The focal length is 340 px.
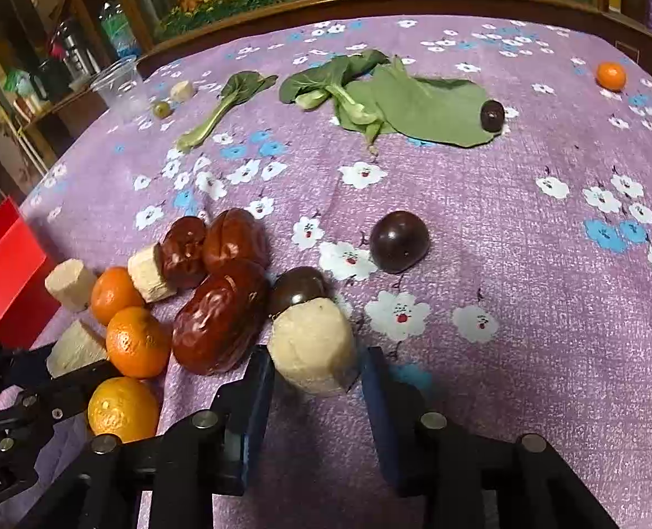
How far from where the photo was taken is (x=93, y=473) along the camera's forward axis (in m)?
0.051

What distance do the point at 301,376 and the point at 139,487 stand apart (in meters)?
0.062

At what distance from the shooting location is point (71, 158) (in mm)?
376

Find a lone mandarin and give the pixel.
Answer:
[611,74]

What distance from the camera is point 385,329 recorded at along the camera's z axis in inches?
5.35

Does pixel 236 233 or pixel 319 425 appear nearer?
pixel 319 425

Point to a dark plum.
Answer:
(298, 286)

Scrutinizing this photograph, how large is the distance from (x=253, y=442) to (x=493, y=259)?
127 millimetres

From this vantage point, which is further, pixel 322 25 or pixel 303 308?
pixel 322 25

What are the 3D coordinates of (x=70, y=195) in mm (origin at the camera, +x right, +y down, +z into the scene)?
(-290, -80, 301)

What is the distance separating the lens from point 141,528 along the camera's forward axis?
0.306 ft

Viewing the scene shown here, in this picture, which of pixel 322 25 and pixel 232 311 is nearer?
pixel 232 311

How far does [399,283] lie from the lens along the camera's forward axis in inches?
5.84

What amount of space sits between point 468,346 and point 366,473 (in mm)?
62

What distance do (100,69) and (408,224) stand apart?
1.841 meters

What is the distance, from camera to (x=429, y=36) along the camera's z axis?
35.7 cm

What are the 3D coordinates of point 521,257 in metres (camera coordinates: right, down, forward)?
(0.093, -0.004, 0.142)

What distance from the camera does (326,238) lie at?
0.171m

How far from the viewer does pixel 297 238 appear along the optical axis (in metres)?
0.176
